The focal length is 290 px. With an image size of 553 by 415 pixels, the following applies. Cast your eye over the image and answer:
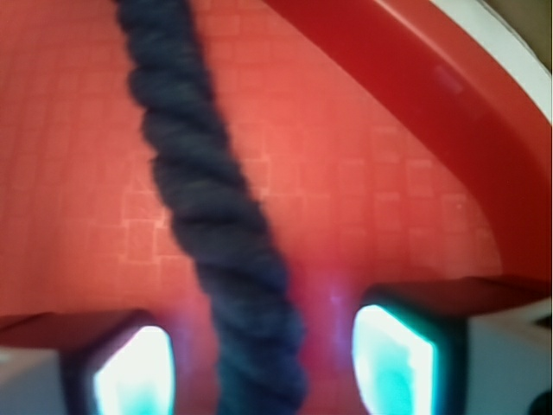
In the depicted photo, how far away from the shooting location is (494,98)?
60 millimetres

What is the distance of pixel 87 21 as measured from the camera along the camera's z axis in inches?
3.16

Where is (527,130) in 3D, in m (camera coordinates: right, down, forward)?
(0.061, -0.019, 0.059)

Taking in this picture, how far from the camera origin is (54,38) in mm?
80

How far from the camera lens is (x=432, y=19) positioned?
0.203ft

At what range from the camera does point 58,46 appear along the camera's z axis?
0.261 ft

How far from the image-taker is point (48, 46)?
0.080 meters

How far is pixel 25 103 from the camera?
0.256 ft

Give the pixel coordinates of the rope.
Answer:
(216,215)

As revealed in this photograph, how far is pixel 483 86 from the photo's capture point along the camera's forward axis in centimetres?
6.1

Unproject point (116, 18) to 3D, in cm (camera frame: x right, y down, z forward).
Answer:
(-4.4, -5.8, 8.0)
